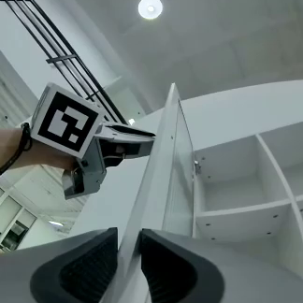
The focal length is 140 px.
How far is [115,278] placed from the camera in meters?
0.084

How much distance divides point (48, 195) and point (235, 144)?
4.140 metres

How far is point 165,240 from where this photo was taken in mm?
83

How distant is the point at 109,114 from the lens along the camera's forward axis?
8.006ft

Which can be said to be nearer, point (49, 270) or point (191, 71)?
point (49, 270)

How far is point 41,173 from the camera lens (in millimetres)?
2414

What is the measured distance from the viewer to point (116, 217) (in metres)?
0.918

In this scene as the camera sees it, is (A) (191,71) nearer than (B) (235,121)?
No

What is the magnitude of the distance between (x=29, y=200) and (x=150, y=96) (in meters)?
5.357

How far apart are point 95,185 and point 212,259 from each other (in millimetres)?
193

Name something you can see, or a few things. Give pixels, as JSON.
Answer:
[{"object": "door panel", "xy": [155, 172]}]

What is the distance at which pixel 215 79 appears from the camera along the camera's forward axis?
391.0cm

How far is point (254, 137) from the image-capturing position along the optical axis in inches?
20.81

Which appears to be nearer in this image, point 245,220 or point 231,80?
point 245,220

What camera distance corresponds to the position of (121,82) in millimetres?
3652

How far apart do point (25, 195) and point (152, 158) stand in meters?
5.566

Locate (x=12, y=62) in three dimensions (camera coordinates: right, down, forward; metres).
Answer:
(-1.398, -0.991, 0.931)

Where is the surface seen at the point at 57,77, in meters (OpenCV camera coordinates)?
(-1.111, -0.928, 1.406)
